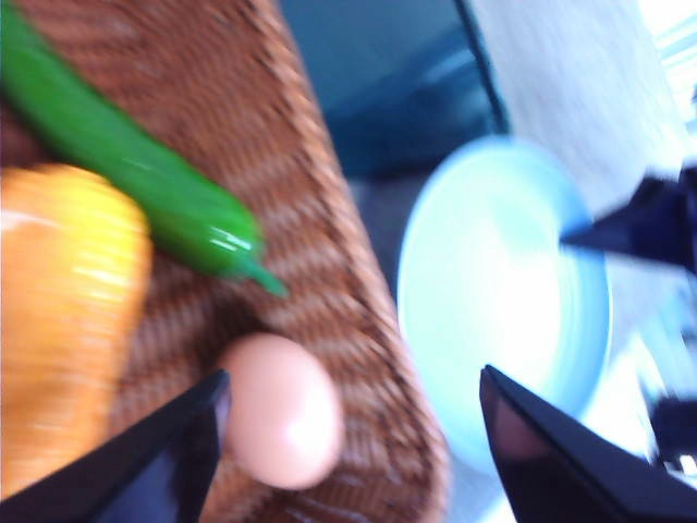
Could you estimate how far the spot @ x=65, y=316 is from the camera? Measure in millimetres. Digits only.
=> 137
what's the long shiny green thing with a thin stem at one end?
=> It looks like a green chili pepper, possibly a plastic toy one.
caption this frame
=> A wrist-camera view of a brown woven basket holding a green pepper, an egg and a yellow-orange item, with a pale blue oval dish beside it.
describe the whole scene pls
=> A brown woven basket fills the left side, holding a green pepper, a glossy yellow-orange object and a brownish-pink egg. To the right are a pale blue oval dish and a dark teal container on a light grey surface. Dark gripper fingers poke in at the bottom, and other dark shapes are blurred at the right edge.
